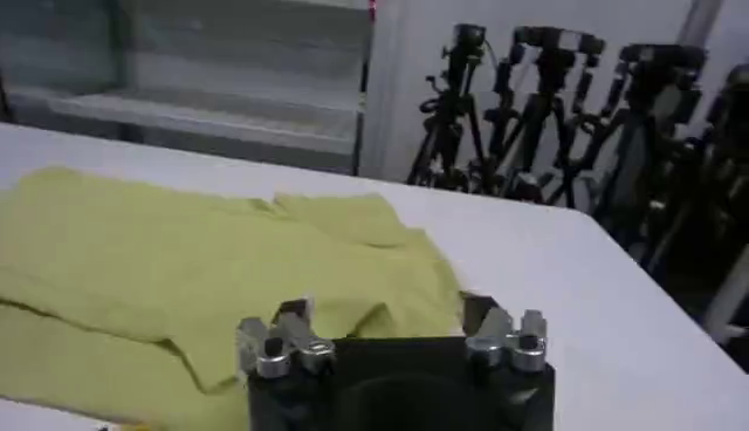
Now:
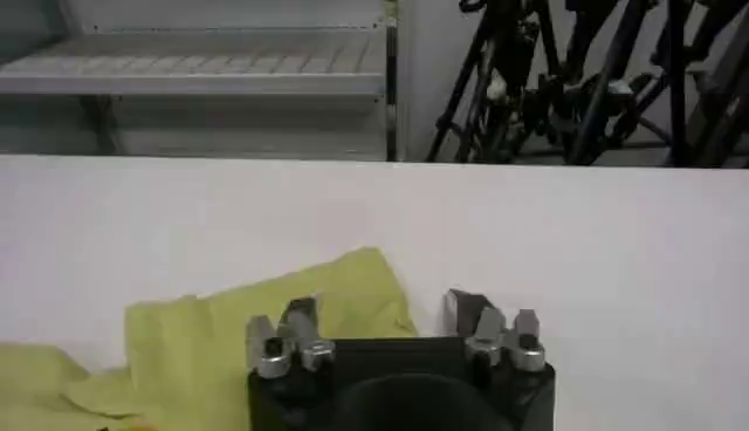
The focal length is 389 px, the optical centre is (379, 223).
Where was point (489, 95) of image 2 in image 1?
[434, 168]
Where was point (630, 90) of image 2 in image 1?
[536, 182]
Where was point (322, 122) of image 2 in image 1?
hidden
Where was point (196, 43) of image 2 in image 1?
[223, 103]
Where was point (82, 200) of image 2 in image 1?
[165, 165]
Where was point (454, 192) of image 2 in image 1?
[369, 190]
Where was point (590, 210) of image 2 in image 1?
[436, 205]
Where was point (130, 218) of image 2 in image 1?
[193, 175]
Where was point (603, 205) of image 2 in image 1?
[443, 205]
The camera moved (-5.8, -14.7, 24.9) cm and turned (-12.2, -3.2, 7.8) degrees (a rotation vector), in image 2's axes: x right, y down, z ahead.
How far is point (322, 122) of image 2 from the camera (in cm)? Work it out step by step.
Match in image 1: hidden, so can't triangulate
Depth ≈ 115.7 cm
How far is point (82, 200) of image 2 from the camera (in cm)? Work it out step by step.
Match in image 1: (165, 165)
Lens distortion: small
Without the rotation = (165, 165) rotated by (12.2, 3.2, -7.8) degrees = (172, 109)
Parallax in y = 109 − 200 = -91 px
Pixels from centre = 109 − 223 = -114 px
Depth = (focal length × move down − pixels from centre × move ahead) ÷ parallax = (389 × (-14.7) − (-114) × 24.9) ÷ (-91) = (-5718.3 − (-2838.6)) ÷ (-91) = -2879.7 ÷ (-91) = 31.6 cm
